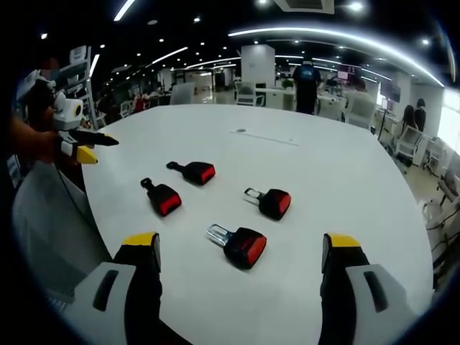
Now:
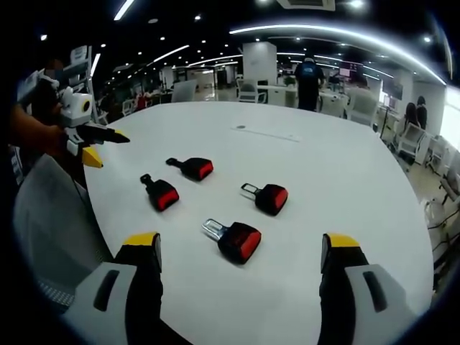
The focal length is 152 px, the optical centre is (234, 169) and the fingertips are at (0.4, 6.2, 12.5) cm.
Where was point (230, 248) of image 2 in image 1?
[236, 254]
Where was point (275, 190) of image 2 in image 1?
[279, 194]
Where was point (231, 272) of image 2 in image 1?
[237, 277]
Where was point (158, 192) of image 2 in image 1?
[160, 197]
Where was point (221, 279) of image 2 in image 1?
[227, 284]
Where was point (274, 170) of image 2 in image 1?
[275, 173]
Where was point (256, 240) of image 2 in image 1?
[262, 245]
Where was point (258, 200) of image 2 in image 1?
[262, 205]
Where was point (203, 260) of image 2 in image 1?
[207, 266]
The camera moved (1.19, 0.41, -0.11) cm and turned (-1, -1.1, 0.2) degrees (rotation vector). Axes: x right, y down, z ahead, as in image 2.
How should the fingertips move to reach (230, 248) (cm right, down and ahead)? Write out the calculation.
In image 1: (236, 254)
Lens distortion: too large to triangulate
Depth by eye: about 17.8 cm
Right of the camera: about -0.5 cm
Down from the camera: about 10.3 cm
Offset = (right, down, depth) - fingertips = (-0.5, 10.3, 17.8) - (0.4, 6.2, 12.5) = (-0.9, 4.1, 5.3) cm
Would the fingertips close on that exact spot? no
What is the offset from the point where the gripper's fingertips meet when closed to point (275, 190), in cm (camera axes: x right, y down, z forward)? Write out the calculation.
In image 1: (279, 194)
Lens distortion: small
With the camera's turn undone = (279, 194) rotated by (1, 1.1, -0.2) degrees = (282, 191)
Disparity in x = 282 - 275 = 7 px, too small to triangulate
Depth by eye: about 26.2 cm
Right of the camera: about 7.3 cm
Down from the camera: about 3.7 cm
Offset = (right, down, depth) - fingertips = (7.3, 3.7, 26.2) - (0.4, 6.2, 12.5) = (6.9, -2.5, 13.7) cm
Would the fingertips close on that exact spot? no
